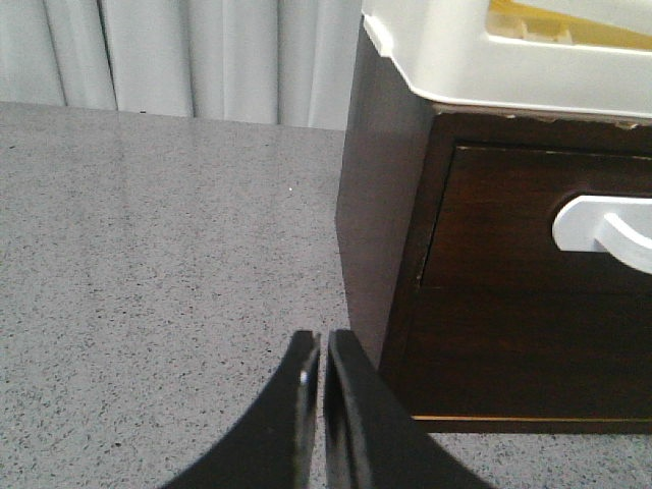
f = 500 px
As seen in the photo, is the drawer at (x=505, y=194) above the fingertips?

yes

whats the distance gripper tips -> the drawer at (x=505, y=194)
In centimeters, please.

14.7

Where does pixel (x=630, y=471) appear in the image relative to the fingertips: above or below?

below

